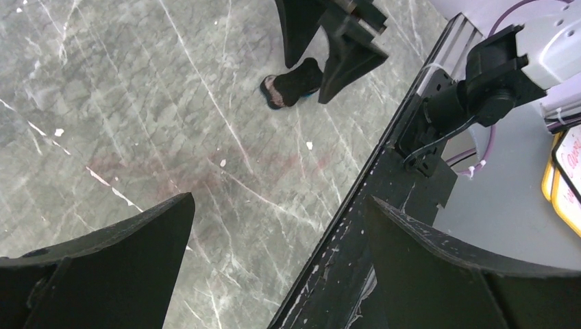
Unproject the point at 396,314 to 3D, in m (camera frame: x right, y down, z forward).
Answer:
(0.037, 0.052, 0.103)

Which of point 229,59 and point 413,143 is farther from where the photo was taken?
point 413,143

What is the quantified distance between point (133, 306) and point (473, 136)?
1.773ft

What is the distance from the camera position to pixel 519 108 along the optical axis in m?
0.58

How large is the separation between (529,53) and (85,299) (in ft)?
1.33

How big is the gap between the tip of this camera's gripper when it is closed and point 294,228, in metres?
0.17

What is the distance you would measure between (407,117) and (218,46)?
0.921 feet

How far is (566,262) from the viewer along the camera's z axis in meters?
0.50

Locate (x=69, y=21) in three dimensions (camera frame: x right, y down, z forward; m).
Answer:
(-0.211, -0.138, 0.280)

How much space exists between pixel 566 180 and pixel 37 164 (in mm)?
790

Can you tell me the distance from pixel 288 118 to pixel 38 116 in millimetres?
237

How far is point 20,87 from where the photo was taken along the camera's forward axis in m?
0.25

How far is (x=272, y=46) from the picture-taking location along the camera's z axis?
37.1 cm

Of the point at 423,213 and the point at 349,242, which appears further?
the point at 423,213

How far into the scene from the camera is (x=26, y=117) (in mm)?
245

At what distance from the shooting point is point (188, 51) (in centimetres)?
32.3

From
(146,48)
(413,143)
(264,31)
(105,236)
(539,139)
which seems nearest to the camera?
(105,236)

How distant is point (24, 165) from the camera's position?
0.24 meters

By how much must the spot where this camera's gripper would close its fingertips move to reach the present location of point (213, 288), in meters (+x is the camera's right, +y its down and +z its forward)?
(-0.064, 0.094, 0.120)

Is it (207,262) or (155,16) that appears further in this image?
(155,16)

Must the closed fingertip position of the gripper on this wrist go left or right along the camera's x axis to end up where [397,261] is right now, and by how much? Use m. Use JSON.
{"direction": "right", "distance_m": 0.043}

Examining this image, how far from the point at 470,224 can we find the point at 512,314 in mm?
438

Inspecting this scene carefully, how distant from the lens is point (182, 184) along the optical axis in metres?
0.28

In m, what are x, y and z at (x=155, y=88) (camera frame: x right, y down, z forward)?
(-0.136, -0.078, 0.297)

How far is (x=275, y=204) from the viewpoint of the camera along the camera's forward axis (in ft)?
1.04

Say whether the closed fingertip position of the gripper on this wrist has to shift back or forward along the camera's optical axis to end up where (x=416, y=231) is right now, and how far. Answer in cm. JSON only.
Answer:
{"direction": "back", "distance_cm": 5.4}

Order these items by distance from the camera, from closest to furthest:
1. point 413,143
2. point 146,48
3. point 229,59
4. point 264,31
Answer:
point 146,48 < point 229,59 < point 264,31 < point 413,143
